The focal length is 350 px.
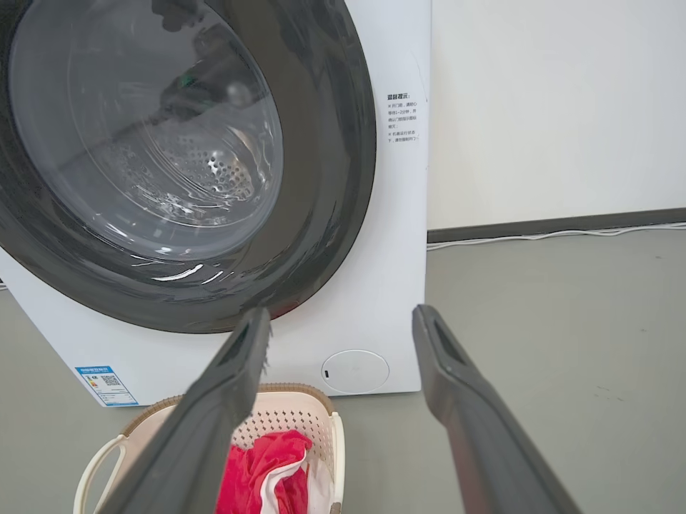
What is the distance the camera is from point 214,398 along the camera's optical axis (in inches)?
2.82

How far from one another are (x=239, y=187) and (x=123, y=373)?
1.355 feet

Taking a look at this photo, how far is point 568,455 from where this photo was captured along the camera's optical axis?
506mm

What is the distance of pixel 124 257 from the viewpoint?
0.455 m

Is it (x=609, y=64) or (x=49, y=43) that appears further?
(x=609, y=64)

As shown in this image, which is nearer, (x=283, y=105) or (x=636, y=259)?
(x=283, y=105)

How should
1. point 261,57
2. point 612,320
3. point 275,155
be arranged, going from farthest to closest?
1. point 612,320
2. point 275,155
3. point 261,57

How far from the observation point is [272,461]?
1.454ft

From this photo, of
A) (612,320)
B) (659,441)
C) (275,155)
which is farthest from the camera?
(612,320)

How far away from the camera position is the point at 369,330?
0.524m

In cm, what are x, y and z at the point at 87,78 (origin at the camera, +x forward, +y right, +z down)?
(37.0, -27.9, -19.5)

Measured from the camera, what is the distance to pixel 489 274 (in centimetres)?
88.1

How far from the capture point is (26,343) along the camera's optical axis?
0.877m

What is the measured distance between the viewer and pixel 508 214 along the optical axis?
0.949 metres

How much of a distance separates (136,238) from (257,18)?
1.028 feet

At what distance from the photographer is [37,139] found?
1.273 feet

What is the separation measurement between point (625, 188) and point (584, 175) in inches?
4.78

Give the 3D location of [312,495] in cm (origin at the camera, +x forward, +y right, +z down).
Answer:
(45.0, -3.9, 30.8)

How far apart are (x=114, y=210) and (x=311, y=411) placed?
1.233ft

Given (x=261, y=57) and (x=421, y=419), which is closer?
(x=261, y=57)

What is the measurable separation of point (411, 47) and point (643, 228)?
96.9 cm

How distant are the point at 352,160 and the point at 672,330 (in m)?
0.736

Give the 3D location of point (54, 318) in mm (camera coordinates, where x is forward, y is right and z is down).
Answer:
(523, -445, 95)
